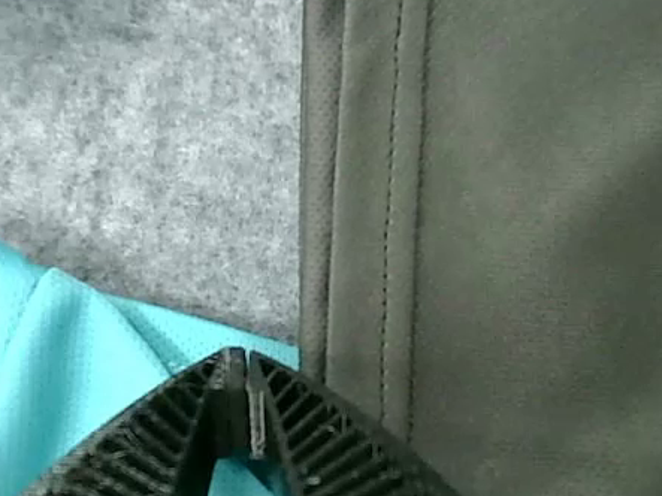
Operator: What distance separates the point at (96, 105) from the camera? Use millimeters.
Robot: 137 millimeters
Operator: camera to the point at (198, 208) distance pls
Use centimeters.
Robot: 13.5 centimeters
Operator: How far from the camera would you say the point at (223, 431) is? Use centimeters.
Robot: 11.2 centimeters
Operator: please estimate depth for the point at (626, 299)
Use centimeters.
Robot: 13.1 centimeters
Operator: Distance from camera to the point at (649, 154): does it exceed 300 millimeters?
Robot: no
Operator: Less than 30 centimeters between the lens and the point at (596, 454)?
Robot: yes
